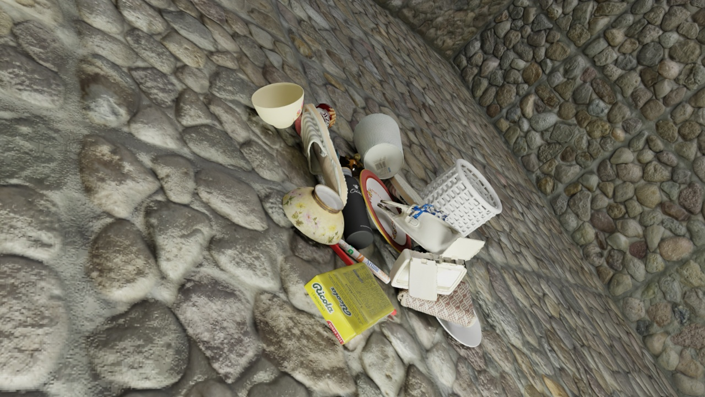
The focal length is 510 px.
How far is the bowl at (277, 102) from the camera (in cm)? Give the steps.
Edge pixels: (251, 100), (304, 100)
Physical size: about 12.0 cm
Size in the image = 304 - 251 = 53 px
Distance = focal length * physical size / size in the image = 510 * 12.0 / 53 = 115.5 cm
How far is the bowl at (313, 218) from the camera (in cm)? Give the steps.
Edge pixels: (282, 205), (344, 205)
Physical size: about 12.5 cm
Size in the image = 344 - 282 = 62 px
Distance = focal length * physical size / size in the image = 510 * 12.5 / 62 = 102.8 cm
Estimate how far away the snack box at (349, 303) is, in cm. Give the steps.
Edge pixels: (330, 270), (368, 329)
Physical size: about 12.8 cm
Size in the image = sqrt((368 - 330)^2 + (329 - 270)^2) = 70 px
Distance = focal length * physical size / size in the image = 510 * 12.8 / 70 = 93.3 cm
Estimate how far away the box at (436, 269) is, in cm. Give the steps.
Edge pixels: (392, 265), (483, 246)
Physical size: about 18.4 cm
Size in the image = sqrt((483 - 392)^2 + (265 - 246)^2) = 93 px
Distance = focal length * physical size / size in the image = 510 * 18.4 / 93 = 100.9 cm
